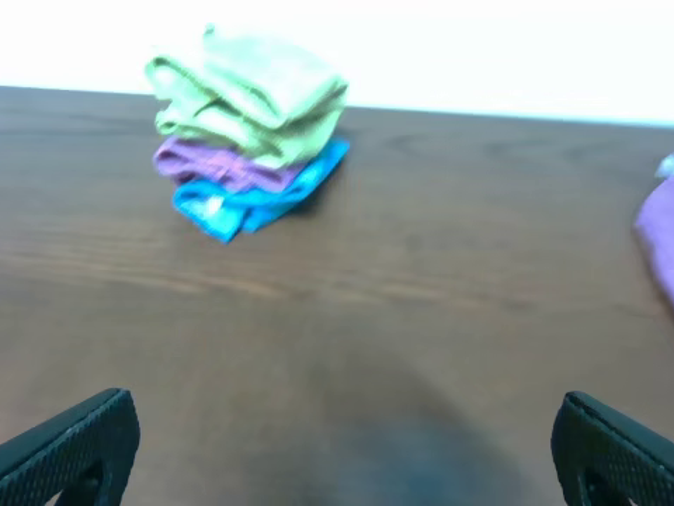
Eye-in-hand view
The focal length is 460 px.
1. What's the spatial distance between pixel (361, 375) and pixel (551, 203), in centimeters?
28 cm
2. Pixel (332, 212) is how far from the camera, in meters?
0.42 m
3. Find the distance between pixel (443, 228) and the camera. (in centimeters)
41 cm
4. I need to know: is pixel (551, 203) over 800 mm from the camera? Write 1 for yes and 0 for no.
0
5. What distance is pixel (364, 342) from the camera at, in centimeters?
31 cm
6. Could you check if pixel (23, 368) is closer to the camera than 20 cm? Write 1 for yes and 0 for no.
0
